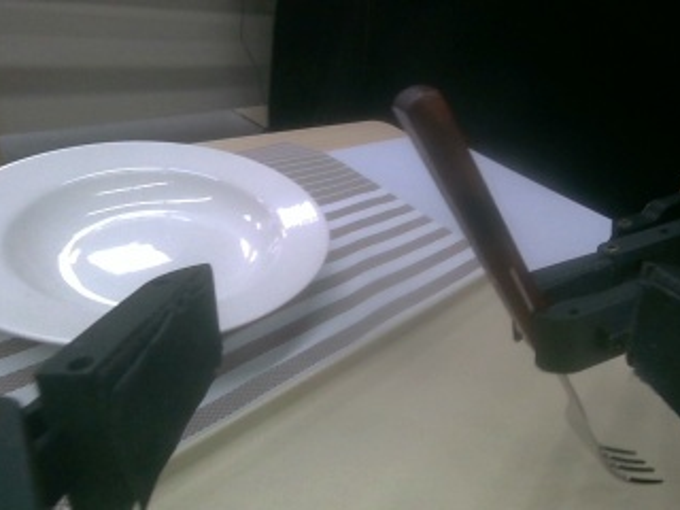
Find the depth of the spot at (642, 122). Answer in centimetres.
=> 69.6 centimetres
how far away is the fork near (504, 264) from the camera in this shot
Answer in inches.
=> 5.2 inches
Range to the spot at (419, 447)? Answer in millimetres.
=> 225 millimetres
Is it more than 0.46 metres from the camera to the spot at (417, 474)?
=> no
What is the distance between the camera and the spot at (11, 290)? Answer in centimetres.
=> 23.6 centimetres
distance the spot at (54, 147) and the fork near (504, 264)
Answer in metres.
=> 1.547 metres
